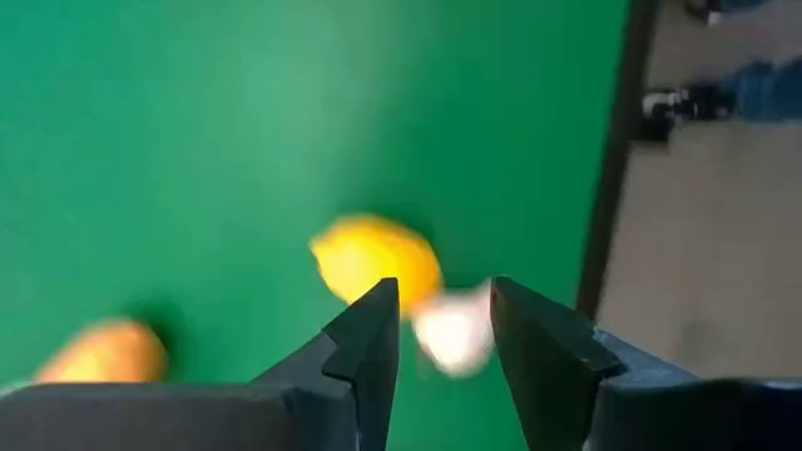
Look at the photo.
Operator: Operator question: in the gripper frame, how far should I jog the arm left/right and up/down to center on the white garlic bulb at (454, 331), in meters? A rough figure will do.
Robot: The sideways and vertical offset from the gripper's axis to the white garlic bulb at (454, 331) is 0.02 meters right and 0.08 meters down.
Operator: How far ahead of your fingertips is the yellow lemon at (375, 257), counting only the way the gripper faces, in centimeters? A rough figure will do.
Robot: Moving straight along its axis, the tool tip reaches the level of the yellow lemon at (375, 257) after 10 centimeters.
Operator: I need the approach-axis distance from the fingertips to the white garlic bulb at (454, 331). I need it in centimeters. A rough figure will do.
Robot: Counting only the direction the gripper points, the white garlic bulb at (454, 331) is ahead of the jaw tips by 10 centimeters.
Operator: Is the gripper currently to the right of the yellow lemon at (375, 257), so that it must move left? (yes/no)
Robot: Yes
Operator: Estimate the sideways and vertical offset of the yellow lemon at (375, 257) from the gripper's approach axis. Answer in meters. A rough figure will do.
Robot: The sideways and vertical offset from the gripper's axis to the yellow lemon at (375, 257) is 0.03 meters left and 0.03 meters down.
